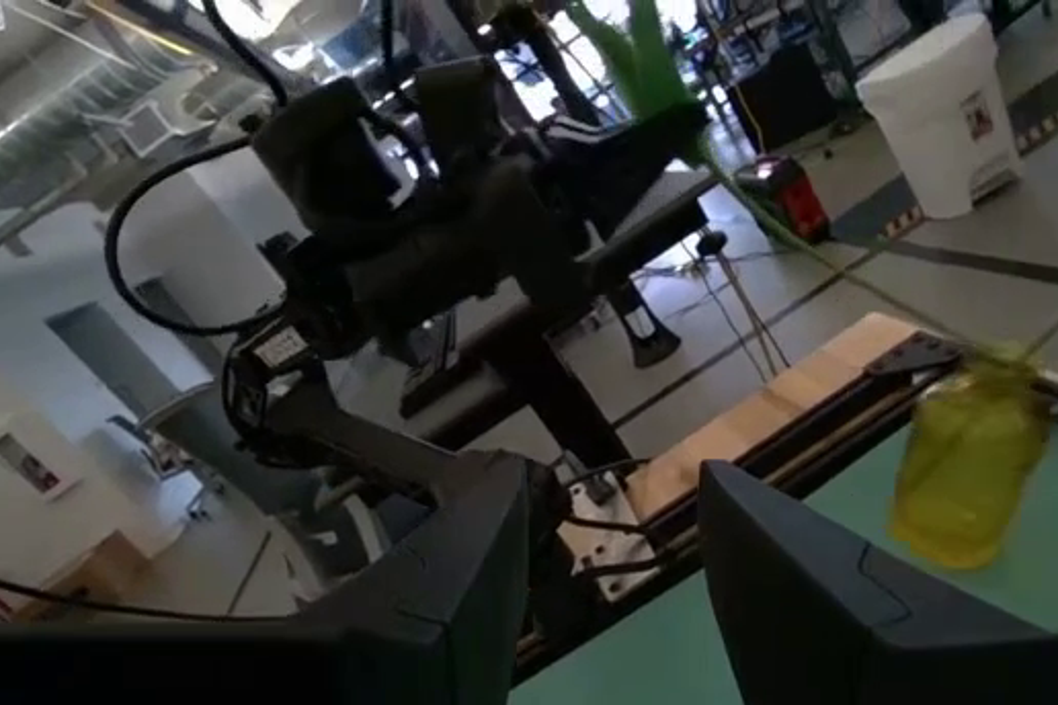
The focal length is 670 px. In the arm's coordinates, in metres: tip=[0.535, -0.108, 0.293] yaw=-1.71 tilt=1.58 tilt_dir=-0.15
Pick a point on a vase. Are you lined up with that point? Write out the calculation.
Vase: pixel (964, 462)
Going straight down, the gripper lands: below the picture
Offset right in the picture ≈ 0.114 m
Offset up in the picture ≈ 0.228 m
Picture right, in the arm's axes = (cos(yaw), sin(yaw)) = (cos(-1.71), sin(-1.71)) = (-0.139, -0.990)
Picture up, in the arm's axes = (-sin(yaw), cos(yaw)) = (0.990, -0.139)
Move = offset right × picture right + offset up × picture up = 0.114 × (-0.139, -0.990) + 0.228 × (0.990, -0.139) = (0.210, -0.145) m
Goal = tip + move = (0.535, -0.108) + (0.210, -0.145) = (0.745, -0.253) m
Length of the move = √(0.210² + (-0.145)²) = 0.255 m
Lined up (within 0.02 m)? 0.255 ≥ 0.02, so no
